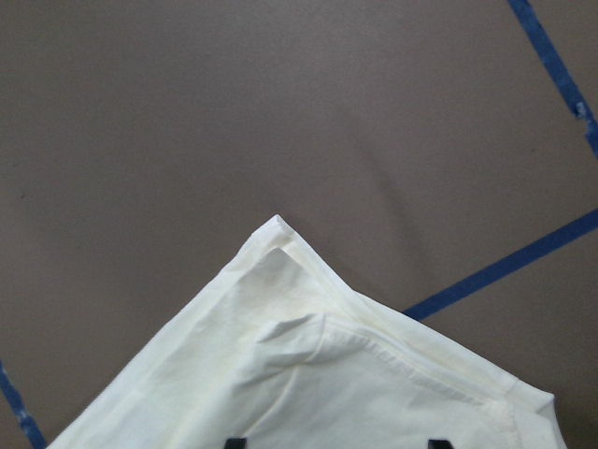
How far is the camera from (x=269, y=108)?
266 millimetres

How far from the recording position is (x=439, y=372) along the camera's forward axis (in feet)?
0.828

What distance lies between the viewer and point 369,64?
261 millimetres

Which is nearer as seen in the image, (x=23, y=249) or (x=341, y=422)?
(x=341, y=422)

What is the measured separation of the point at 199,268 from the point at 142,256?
1.48 inches

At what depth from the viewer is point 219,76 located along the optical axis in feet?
0.881

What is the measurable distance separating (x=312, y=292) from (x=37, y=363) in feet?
0.608

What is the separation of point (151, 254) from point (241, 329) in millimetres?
73

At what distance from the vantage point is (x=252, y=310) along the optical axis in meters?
0.261

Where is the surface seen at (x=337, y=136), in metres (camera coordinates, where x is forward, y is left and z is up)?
(0.262, -0.023, 0.053)

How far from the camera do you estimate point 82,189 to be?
0.276 metres

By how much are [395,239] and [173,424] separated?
17.9 cm

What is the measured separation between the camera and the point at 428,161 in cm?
25.8

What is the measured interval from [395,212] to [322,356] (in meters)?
0.096

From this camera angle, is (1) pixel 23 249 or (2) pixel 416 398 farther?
(1) pixel 23 249

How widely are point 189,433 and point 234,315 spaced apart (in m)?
0.080

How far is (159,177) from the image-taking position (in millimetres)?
271

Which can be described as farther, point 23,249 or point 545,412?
point 23,249

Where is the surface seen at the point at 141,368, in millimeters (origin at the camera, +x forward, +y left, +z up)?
(270, 99, -91)

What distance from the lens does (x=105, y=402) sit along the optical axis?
27.3 centimetres

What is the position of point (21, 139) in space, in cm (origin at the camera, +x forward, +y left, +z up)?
(28.0, 18.2, 5.4)
